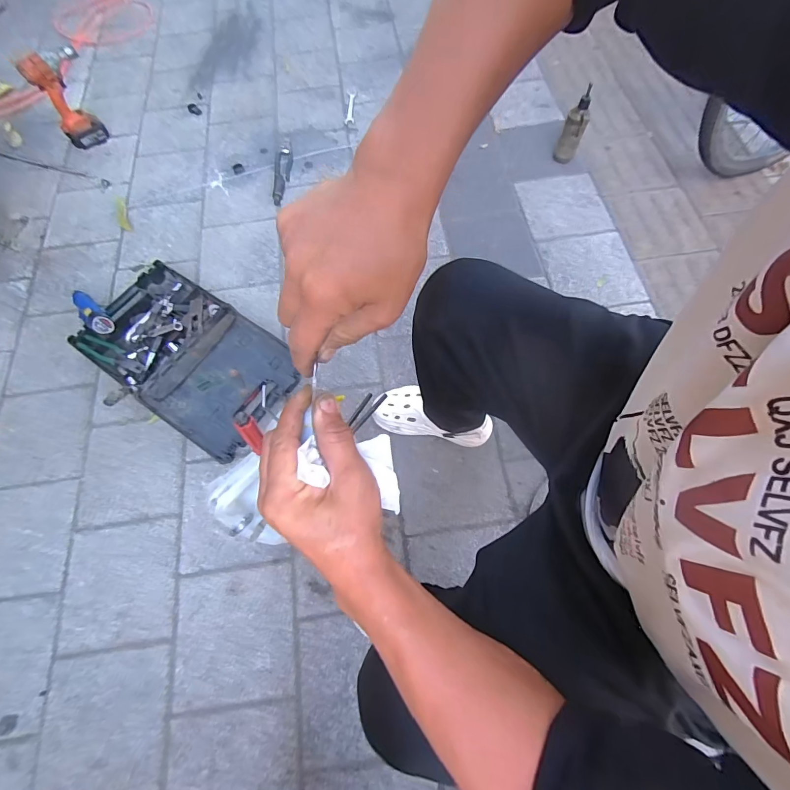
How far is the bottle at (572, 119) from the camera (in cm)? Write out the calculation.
Opposite edges: (592, 83), (558, 163)
True span parallel to the image plane ≈ 25.6 cm
Apparent span = √((592 − 558)² + (163 − 83)²) = 87 px
Focal length ≈ 390 px
Depth = focal length × true span ÷ apparent span = 390 × 25.6 ÷ 87 = 114.8 cm
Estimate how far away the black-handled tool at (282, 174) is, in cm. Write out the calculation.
Opposite edges: (286, 142), (278, 207)
True span parallel to the image plane ≈ 21.8 cm
Apparent span = √((286 − 278)² + (207 − 142)²) = 65 px
Depth = focal length × true span ÷ apparent span = 390 × 21.8 ÷ 65 = 130.8 cm
